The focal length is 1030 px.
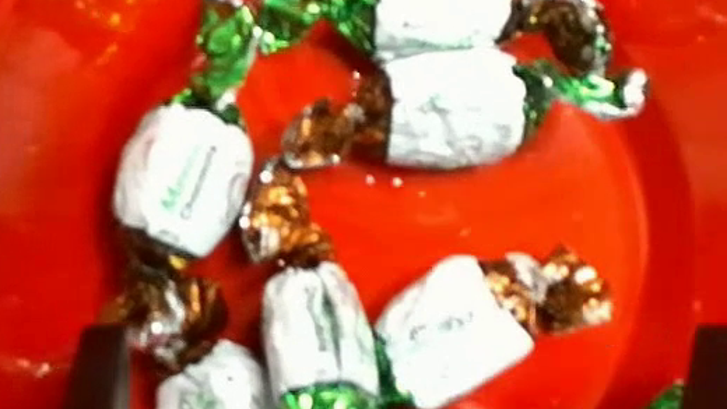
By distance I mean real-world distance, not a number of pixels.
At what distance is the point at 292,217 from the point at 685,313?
0.072 m

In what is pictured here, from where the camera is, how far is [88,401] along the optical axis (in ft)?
0.417

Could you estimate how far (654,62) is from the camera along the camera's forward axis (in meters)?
0.188

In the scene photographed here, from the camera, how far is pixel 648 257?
0.195 meters

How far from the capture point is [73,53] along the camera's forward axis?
158 millimetres

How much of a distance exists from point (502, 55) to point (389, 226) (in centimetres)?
3.5

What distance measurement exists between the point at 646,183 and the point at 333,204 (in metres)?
0.057

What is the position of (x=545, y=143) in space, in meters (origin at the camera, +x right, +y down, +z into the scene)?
(0.032, -0.011, 0.193)

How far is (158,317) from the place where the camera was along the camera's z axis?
166 mm

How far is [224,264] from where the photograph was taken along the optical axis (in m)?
0.177

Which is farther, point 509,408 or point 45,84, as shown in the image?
point 509,408

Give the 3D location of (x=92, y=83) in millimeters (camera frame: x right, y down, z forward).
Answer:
(-44, -20, 162)

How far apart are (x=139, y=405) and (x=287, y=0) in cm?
7.3

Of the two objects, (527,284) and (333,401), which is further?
(527,284)

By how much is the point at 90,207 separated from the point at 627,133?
9.7 centimetres

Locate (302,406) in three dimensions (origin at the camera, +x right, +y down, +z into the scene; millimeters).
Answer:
(-10, 33, 166)

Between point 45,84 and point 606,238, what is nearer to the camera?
point 45,84

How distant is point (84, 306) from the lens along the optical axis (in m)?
0.166

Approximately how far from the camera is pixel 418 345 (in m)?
0.178

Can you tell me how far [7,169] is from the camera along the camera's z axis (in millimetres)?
154

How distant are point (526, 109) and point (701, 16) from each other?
0.102ft
